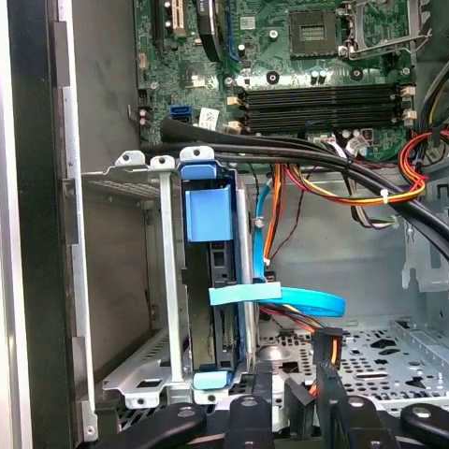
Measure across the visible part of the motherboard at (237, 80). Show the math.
Physical size ≈ 24.4 cm
Edge pixels: (138, 80), (412, 80)
Size in the image = 412 − 138 = 274 px
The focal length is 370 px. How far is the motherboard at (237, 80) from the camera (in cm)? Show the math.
Depth = focal length × physical size / size in the image = 370 × 24.4 / 274 = 32.9 cm
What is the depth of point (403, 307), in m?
0.346
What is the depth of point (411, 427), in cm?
10.4
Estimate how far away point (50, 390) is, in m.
0.171
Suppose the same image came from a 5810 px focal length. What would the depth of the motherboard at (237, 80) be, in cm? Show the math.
Depth = focal length × physical size / size in the image = 5810 × 24.4 / 274 = 517.4 cm
